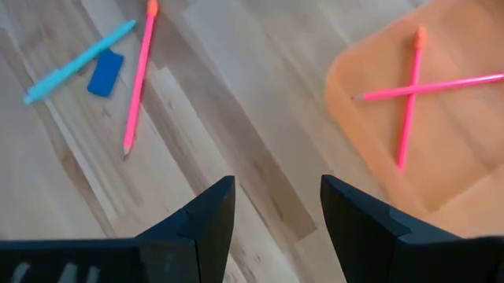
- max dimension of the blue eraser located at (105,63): 5.1 cm.
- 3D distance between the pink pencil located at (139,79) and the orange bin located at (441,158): 33.1 cm.
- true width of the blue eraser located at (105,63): 2.5 cm.
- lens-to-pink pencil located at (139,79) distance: 27.2 cm.
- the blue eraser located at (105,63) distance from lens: 27.5 cm.
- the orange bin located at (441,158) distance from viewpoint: 26.5 cm.
